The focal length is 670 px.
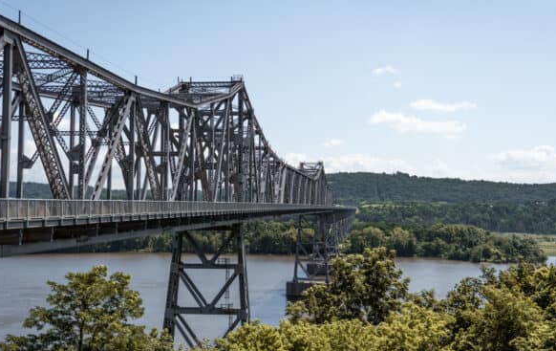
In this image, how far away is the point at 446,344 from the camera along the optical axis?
27890 mm

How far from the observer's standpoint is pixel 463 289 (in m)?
33.0

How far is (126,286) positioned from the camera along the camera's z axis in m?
23.6

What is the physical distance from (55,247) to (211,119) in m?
27.6

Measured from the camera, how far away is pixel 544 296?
108 feet

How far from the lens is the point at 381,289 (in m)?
30.1

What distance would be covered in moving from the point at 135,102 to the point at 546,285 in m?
21.9

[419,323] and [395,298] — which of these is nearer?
[419,323]

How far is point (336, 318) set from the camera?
2920 cm

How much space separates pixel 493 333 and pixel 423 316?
269 cm

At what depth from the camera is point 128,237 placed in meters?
26.0

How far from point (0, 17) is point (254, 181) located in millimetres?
49714

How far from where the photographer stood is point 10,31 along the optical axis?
18.6 meters

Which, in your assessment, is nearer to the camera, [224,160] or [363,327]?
[363,327]

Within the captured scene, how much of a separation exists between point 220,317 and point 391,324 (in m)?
32.5

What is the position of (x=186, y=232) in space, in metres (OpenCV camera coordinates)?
(-5.21, 3.27, 38.14)

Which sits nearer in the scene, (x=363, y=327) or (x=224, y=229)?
(x=363, y=327)

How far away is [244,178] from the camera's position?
58.5m

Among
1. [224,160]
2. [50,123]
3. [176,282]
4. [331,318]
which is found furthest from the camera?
[224,160]

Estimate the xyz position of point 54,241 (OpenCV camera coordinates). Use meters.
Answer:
(-6.76, 2.00, 20.24)

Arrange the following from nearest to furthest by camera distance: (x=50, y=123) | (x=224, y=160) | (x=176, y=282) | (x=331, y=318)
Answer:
(x=50, y=123)
(x=331, y=318)
(x=176, y=282)
(x=224, y=160)

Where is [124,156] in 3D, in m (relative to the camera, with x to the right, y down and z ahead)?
(-6.64, -0.83, 28.87)

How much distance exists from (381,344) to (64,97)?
14880mm
